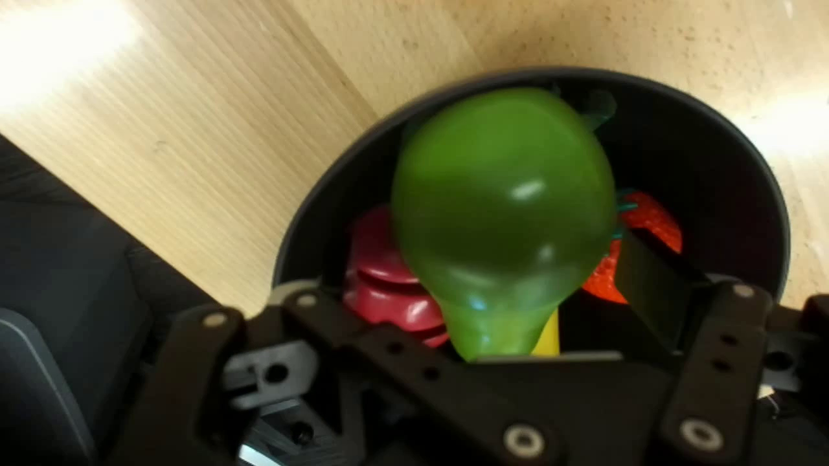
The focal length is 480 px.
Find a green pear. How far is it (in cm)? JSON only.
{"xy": [505, 188], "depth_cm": 11.7}
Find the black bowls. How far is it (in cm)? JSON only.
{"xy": [732, 195], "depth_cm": 14.9}
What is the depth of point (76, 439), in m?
1.027
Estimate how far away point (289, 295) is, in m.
0.114
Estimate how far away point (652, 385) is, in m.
0.087
